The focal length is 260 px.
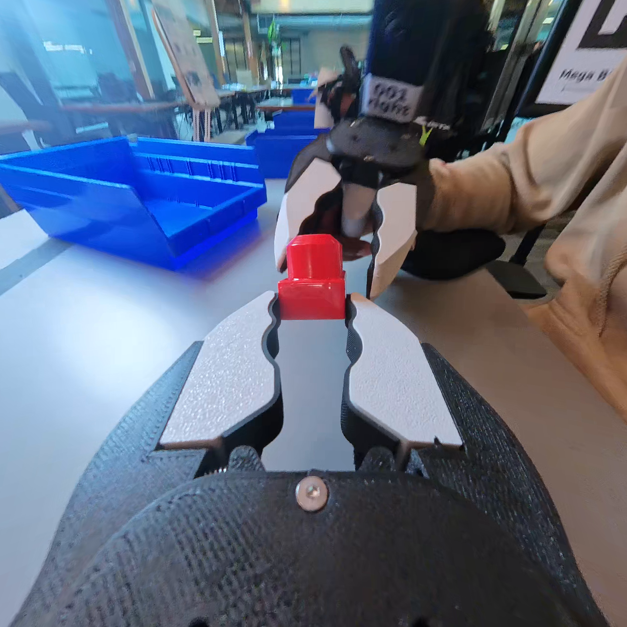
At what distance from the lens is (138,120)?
287.7 cm

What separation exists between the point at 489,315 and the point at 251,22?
23.872 ft

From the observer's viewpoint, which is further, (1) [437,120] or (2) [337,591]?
(1) [437,120]

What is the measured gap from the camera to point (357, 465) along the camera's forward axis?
0.160 meters

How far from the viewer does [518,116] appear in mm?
499

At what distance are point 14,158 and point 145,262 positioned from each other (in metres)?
0.237

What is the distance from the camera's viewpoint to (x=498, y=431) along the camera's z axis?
0.065m

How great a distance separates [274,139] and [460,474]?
768 millimetres

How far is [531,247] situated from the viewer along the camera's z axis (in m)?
0.594

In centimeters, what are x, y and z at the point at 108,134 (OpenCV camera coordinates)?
(-257.0, -225.0, 329.9)

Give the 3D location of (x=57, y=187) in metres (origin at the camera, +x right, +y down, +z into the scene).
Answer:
(-0.292, -0.144, 0.300)

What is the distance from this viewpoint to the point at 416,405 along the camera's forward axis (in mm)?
72

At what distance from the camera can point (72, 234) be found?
369 millimetres

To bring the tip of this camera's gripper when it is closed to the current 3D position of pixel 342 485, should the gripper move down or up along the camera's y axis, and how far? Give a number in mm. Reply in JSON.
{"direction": "down", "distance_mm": 42}

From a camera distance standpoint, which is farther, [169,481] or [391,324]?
[391,324]

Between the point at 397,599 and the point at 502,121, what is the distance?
1.058m

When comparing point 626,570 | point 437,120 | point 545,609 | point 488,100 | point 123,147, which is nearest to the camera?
point 545,609

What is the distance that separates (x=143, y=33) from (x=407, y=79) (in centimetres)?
628.6

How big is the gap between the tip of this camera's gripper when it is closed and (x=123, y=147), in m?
0.557

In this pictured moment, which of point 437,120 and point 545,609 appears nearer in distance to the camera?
point 545,609

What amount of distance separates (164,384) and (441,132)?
42.33 inches

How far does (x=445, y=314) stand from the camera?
0.867 ft

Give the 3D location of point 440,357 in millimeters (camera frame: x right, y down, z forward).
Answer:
(42, 15, 88)

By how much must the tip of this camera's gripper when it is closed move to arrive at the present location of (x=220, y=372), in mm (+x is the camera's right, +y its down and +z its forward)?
(-28, 27, -63)

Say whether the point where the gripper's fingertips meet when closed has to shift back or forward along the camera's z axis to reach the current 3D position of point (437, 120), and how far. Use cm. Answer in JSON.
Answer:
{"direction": "forward", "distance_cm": 67.9}

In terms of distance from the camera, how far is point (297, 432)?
17.6 cm

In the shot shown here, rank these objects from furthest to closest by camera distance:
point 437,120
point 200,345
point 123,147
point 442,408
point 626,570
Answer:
point 437,120 → point 123,147 → point 626,570 → point 200,345 → point 442,408
